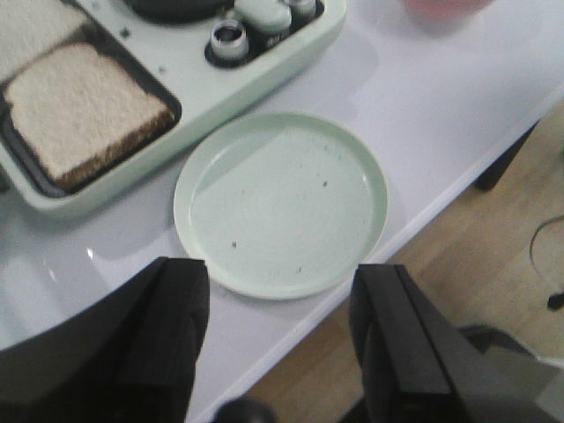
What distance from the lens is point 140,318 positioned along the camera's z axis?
0.089 metres

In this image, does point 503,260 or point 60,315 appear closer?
point 60,315

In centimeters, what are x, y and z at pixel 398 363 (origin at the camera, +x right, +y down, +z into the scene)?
(2.1, 3.1, 7.7)

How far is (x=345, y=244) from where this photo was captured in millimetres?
365

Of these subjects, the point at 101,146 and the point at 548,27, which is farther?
the point at 548,27

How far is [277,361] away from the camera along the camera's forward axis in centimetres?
33.4

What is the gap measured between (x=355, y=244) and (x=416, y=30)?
26.7 centimetres

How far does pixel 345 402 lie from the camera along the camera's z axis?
1.005 metres

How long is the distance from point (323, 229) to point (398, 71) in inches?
7.83

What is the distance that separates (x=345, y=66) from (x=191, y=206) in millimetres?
223

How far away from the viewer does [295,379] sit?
40.56 inches

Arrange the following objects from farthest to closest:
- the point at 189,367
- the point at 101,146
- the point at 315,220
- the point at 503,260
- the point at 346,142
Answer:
the point at 503,260 → the point at 346,142 → the point at 315,220 → the point at 101,146 → the point at 189,367

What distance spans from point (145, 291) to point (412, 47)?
1.476 ft

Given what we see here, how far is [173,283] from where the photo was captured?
0.334 ft

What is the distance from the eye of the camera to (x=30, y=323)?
0.357 metres

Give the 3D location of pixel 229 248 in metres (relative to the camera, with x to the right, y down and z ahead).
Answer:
(-0.046, 0.049, 0.370)

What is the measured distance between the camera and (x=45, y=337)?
7.5 centimetres

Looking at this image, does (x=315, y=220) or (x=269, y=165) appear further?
(x=269, y=165)

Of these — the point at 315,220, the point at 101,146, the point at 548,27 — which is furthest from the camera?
the point at 548,27

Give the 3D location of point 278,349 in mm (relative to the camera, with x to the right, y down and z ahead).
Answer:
(-4, 122, 336)

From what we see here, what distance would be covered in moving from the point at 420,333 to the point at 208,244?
0.991ft

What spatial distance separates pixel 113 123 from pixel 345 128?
201mm

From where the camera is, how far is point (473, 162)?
0.400m
